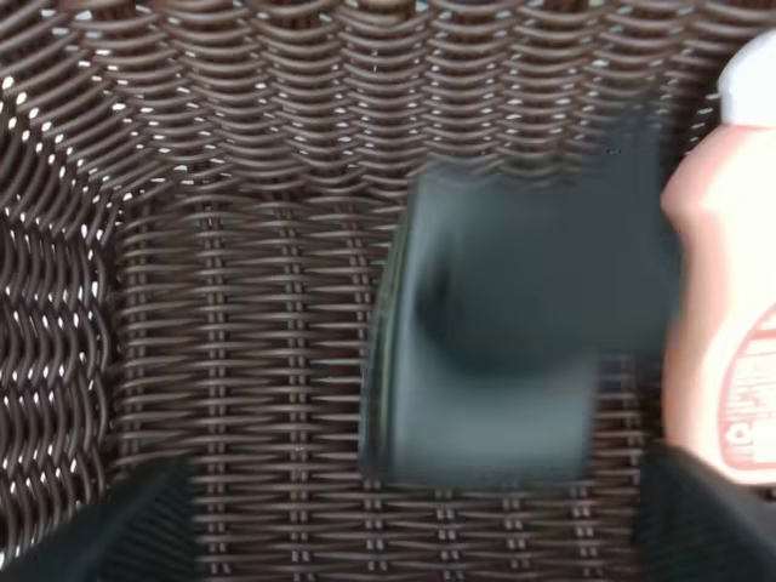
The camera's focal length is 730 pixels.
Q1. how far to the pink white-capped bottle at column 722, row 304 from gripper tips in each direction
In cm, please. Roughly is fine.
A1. Shift 7 cm to the right, 1 cm up and 5 cm forward.

